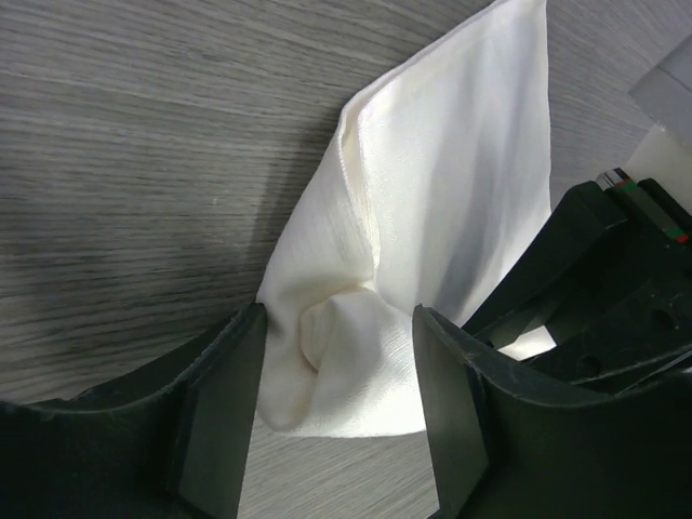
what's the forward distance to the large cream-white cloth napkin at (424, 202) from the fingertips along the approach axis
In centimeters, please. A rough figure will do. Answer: Roughly 6 centimeters ahead of the tips.
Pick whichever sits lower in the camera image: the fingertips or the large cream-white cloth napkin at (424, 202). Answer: In the camera image, the fingertips appear lower than the large cream-white cloth napkin at (424, 202).
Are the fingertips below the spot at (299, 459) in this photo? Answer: No.
